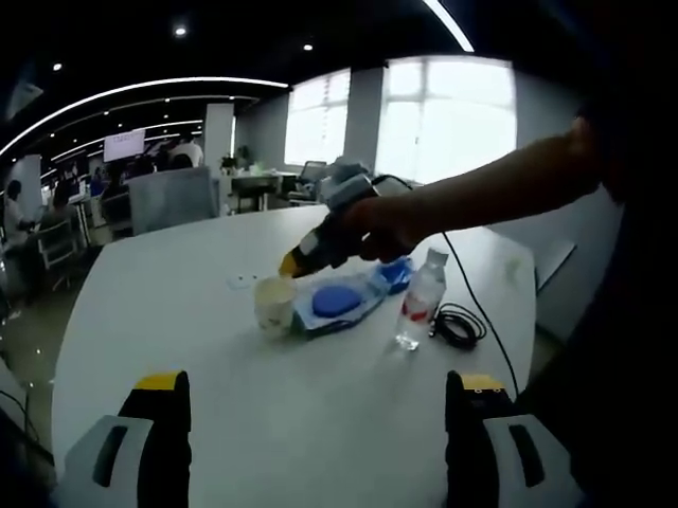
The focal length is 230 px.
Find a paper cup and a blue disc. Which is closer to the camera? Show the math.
Paper cup: at (273, 291), depth: about 31.1 cm
Blue disc: at (333, 301), depth: about 41.4 cm
Compare the depths: 31.1 < 41.4
Answer: paper cup
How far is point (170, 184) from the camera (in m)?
0.82
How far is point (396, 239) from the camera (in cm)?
25.5
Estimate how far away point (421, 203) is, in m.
0.22
